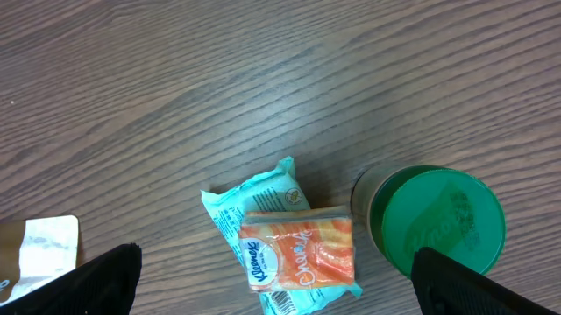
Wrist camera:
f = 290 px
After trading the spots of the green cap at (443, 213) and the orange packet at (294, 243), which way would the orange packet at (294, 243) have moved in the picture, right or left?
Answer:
right
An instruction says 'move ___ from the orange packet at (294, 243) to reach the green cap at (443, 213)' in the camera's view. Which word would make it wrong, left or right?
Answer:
left
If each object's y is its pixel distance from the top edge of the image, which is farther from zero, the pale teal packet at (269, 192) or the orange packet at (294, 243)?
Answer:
the orange packet
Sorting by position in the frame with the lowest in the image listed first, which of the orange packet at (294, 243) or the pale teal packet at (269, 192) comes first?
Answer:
the orange packet
